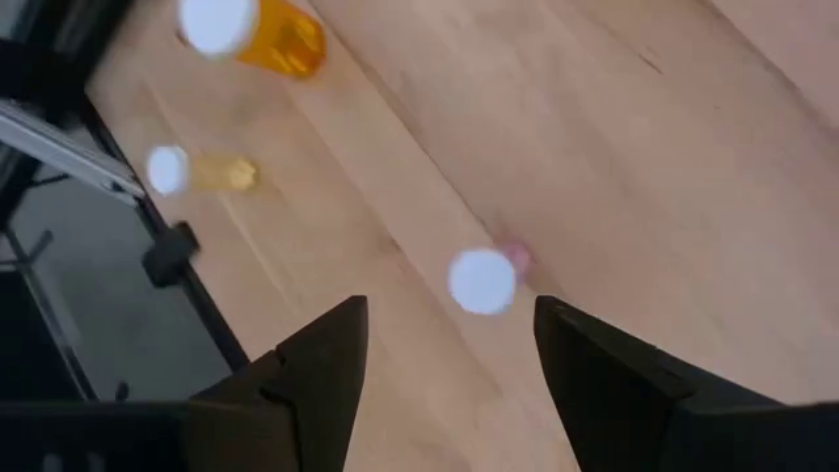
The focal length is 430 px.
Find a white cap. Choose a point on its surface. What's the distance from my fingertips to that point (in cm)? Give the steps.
Where the fingertips would meet: pixel (456, 312), depth ≈ 10.9 cm
White cap: pixel (481, 270), depth ≈ 16.7 cm
Ahead = object depth - fingertip depth = 16.7 - 10.9 = 5.8 cm
Right of the fingertips ≈ 1.6 cm
Down from the fingertips ≈ -0.7 cm
Straight-line distance = √(ahead² + right² + down²) = √(5.8² + 1.6² + (-0.7)²) = 6.1 cm
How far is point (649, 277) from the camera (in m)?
0.198
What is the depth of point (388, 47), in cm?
24.0
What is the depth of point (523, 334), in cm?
22.5
